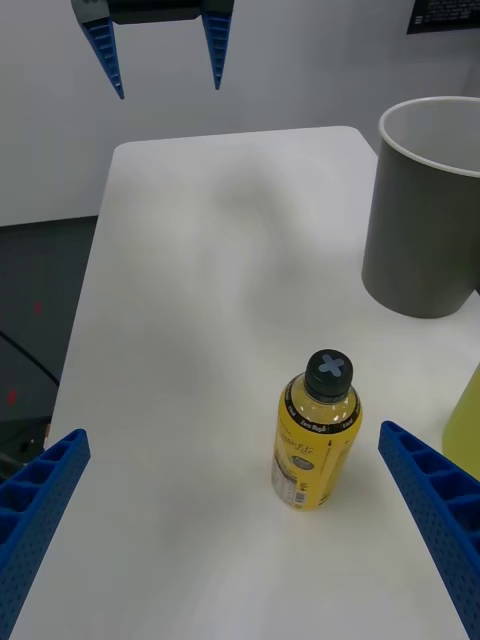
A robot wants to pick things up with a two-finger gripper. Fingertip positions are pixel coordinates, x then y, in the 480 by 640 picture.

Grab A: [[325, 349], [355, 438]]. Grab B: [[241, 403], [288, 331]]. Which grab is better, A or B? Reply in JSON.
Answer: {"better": "A", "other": "misses"}

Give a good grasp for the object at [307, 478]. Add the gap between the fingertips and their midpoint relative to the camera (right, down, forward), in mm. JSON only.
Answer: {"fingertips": [[275, 398], [371, 395]], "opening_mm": 68, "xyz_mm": [62, 52, 278]}

